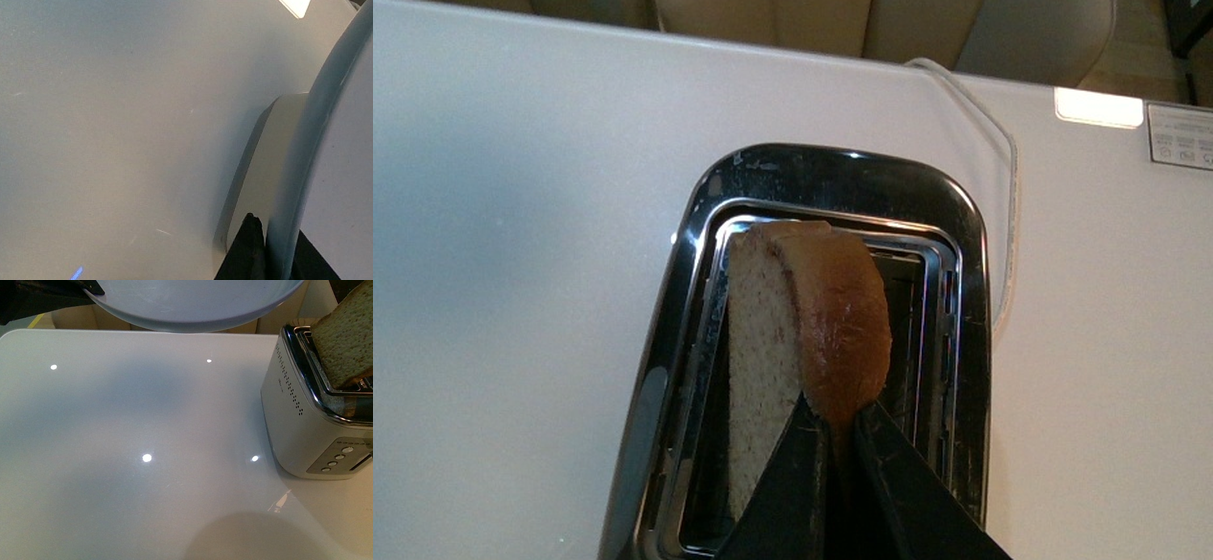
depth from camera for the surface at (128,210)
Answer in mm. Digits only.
425

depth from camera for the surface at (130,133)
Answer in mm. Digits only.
429

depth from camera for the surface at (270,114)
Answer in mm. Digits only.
519

